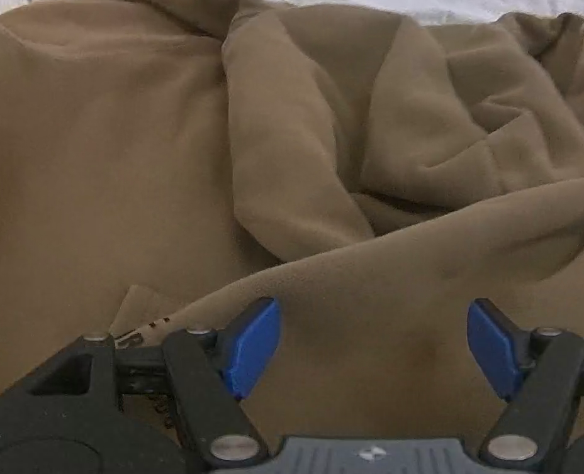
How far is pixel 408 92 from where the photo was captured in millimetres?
272

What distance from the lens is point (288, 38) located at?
1.051 ft

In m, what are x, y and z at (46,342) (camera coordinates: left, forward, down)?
(0.122, 0.204, 0.053)

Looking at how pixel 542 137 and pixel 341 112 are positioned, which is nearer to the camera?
pixel 542 137

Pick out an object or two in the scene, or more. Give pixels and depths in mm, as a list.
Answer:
- large brown fleece garment [124, 182]: 280 mm

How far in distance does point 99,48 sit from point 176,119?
10.3cm

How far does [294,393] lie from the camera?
18.7 cm

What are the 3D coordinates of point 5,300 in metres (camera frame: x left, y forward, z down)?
(0.150, 0.209, 0.035)

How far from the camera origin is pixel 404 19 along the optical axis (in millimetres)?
316

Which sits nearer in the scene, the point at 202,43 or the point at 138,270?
the point at 138,270

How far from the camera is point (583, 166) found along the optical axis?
0.760 ft

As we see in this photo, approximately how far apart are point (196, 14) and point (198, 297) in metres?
0.31

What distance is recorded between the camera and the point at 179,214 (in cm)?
27.0

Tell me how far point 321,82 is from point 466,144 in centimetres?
10.7

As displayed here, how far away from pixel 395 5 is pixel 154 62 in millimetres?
365

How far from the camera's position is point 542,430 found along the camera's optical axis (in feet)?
0.20

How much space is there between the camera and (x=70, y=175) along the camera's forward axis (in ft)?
0.86

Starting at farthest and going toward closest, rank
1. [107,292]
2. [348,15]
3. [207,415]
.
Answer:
[348,15]
[107,292]
[207,415]
